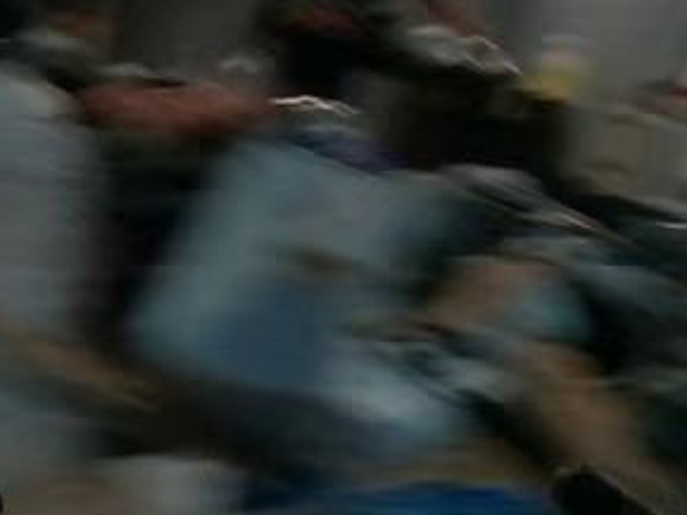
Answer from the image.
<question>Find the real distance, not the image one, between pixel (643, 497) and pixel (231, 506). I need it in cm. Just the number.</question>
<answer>23.9</answer>
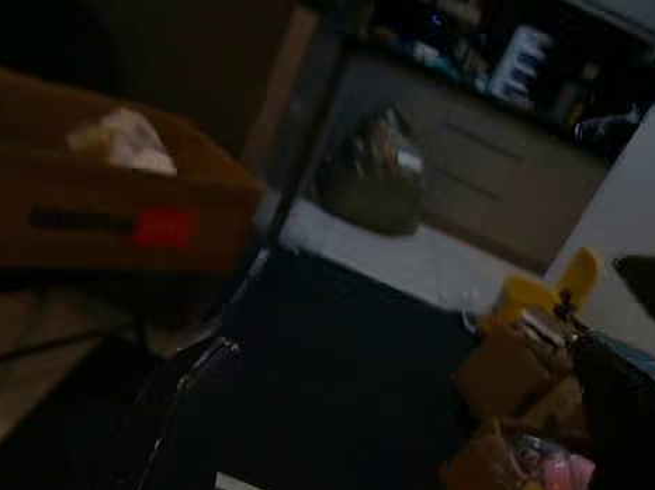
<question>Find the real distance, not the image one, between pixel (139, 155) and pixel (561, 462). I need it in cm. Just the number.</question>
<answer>81.4</answer>
